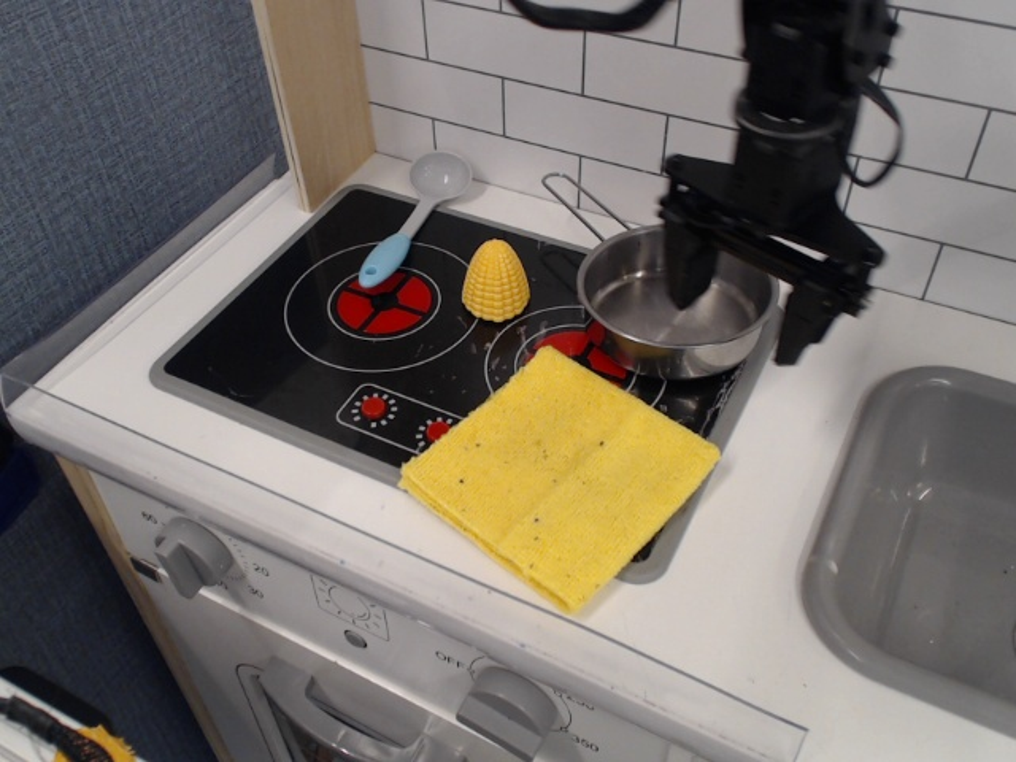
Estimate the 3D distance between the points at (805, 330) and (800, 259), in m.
0.030
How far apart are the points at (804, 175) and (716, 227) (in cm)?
5.2
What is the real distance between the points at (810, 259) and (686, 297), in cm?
6.7
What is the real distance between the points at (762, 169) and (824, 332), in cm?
8.8
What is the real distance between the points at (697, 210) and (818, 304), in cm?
7.1
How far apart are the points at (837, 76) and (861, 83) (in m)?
0.011
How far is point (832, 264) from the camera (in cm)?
38.8
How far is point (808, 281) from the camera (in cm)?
38.7
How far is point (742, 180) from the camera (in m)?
0.385
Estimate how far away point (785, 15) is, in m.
0.344
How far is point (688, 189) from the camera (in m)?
0.425
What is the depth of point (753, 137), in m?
0.359
